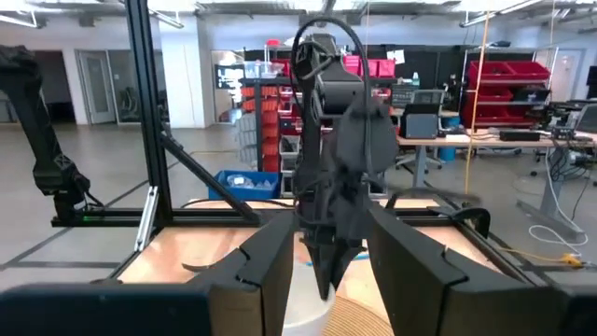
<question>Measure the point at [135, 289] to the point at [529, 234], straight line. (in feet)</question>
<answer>9.8</answer>
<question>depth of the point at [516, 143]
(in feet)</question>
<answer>7.1</answer>
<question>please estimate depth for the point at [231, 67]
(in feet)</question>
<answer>17.4</answer>
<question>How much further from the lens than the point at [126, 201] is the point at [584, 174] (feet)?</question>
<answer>1.8</answer>
